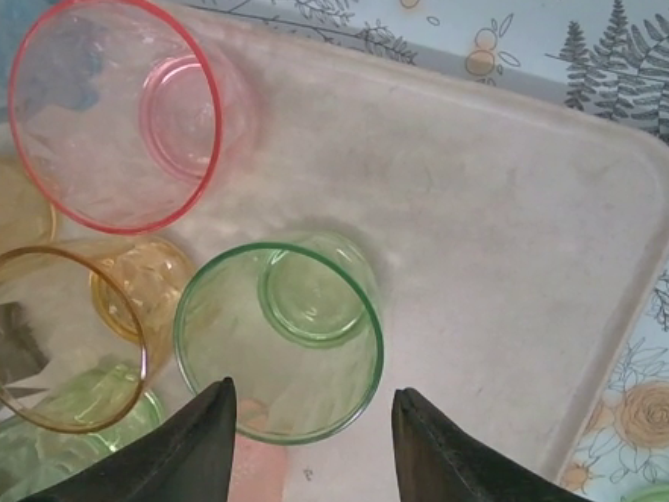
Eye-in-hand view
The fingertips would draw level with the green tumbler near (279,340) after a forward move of 12.2 centimeters.
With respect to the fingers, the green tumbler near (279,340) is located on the left.
